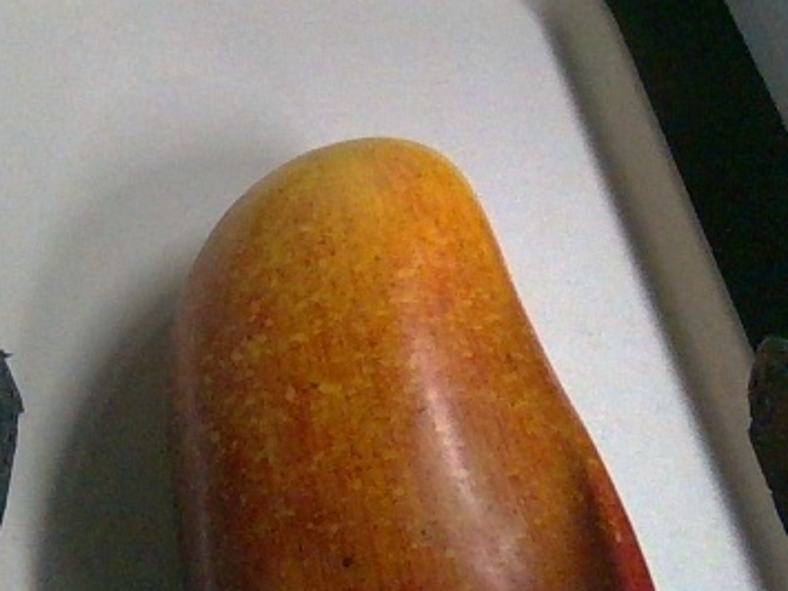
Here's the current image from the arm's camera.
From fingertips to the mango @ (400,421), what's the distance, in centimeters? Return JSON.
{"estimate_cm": 0.4}
